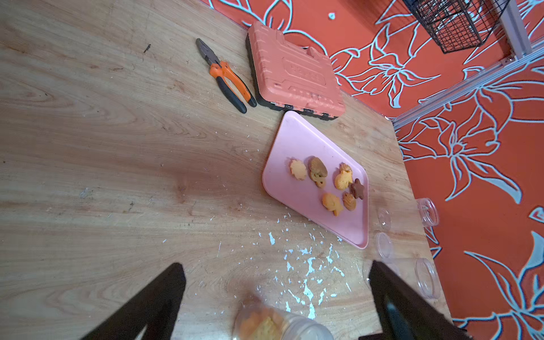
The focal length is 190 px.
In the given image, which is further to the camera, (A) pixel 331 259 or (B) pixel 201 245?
(A) pixel 331 259

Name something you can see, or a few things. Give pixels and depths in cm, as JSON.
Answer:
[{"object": "orange tool case", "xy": [294, 70], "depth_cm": 45.5}, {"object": "pink tray", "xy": [294, 138], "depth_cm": 45.6}]

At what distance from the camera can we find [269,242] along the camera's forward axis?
0.331m

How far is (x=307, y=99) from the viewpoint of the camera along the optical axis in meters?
0.444

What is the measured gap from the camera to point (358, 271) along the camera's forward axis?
1.376ft

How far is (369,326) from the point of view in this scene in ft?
1.256

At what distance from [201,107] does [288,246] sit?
0.943 ft

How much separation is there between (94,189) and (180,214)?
10.1 centimetres

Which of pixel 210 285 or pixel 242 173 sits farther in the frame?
pixel 242 173

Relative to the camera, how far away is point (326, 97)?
0.489 m

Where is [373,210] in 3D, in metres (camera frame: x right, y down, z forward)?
(0.271, 0.119, 0.529)

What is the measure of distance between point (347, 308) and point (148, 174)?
0.416 metres

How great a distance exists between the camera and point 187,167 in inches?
11.83

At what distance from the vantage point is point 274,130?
1.412 feet

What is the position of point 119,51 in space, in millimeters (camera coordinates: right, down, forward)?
(-251, -171, 306)

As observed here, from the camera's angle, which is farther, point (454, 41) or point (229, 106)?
point (454, 41)

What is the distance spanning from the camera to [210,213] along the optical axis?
0.968 feet

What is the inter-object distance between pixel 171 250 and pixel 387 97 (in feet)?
2.738
